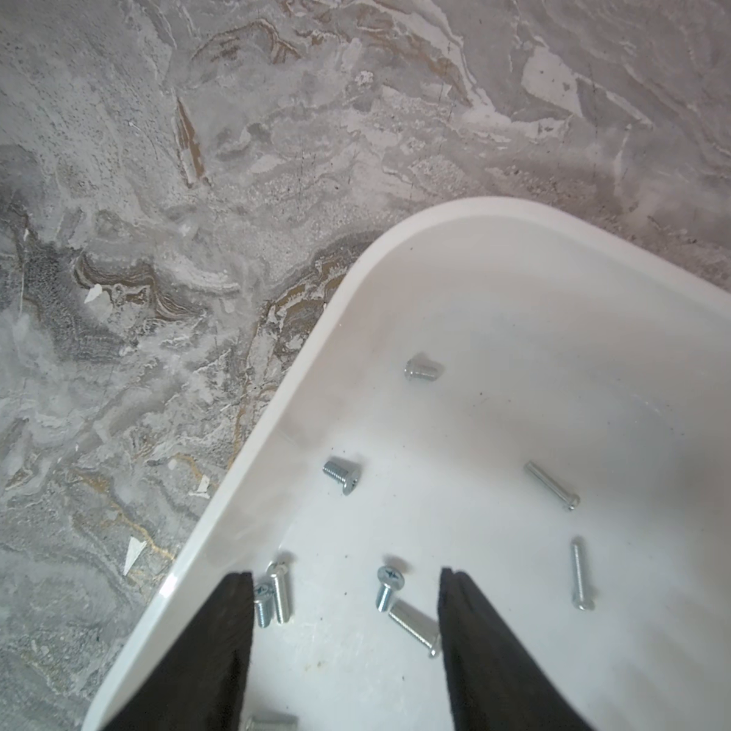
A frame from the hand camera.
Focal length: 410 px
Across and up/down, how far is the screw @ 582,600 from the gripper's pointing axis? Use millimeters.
94mm to the right / 68mm down
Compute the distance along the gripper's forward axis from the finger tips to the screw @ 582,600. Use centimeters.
4.6cm
